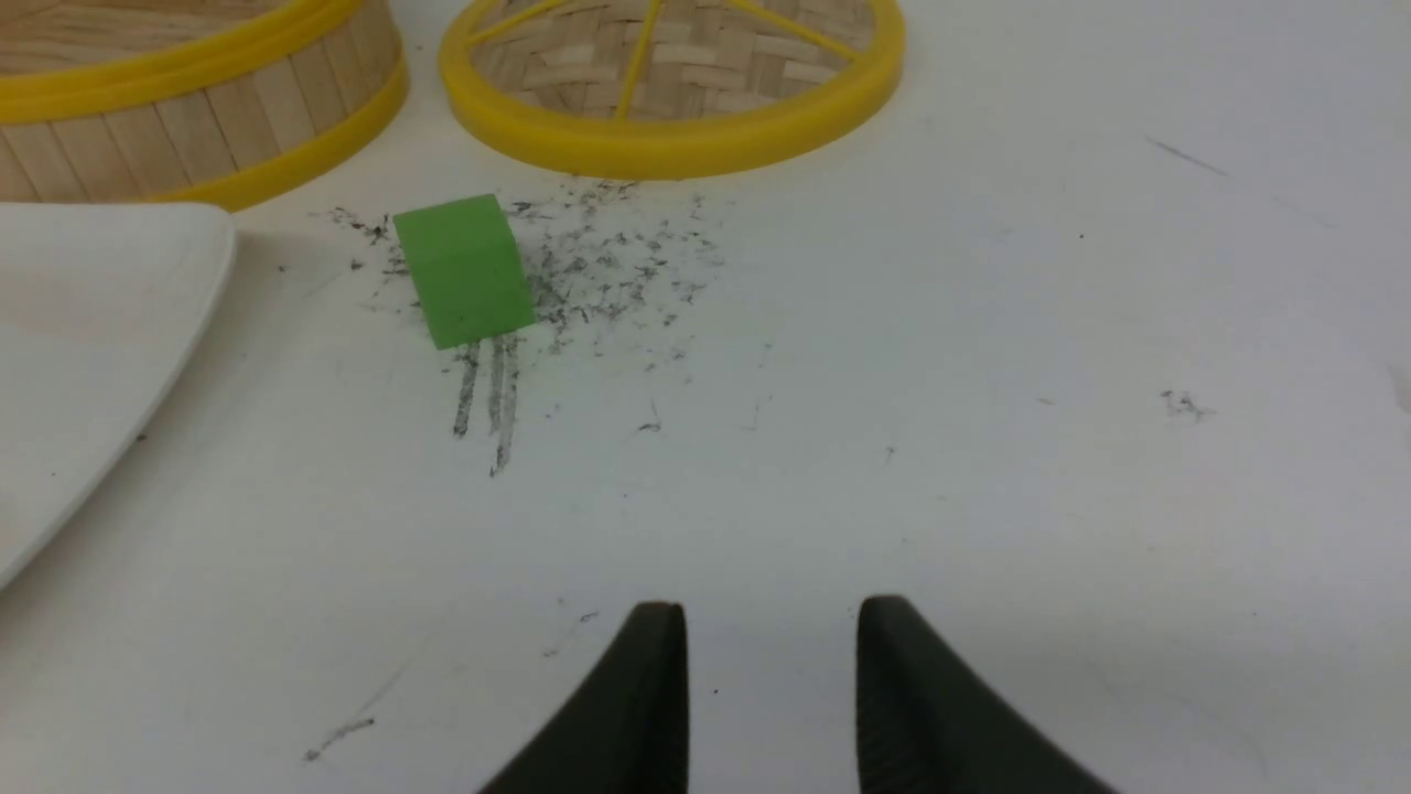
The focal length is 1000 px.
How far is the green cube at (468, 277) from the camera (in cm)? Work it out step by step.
Actual size ≈ 4.6 cm
Opposite edges: (446, 204), (487, 337)
Size in the image = sqrt((487 - 446)^2 + (337 - 204)^2) = 139 px
Distance from the camera = focal length * actual size / size in the image = 1000 * 4.6 / 139 = 33.1 cm
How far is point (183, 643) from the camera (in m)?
0.258
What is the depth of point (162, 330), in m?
0.342
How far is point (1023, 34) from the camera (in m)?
0.497
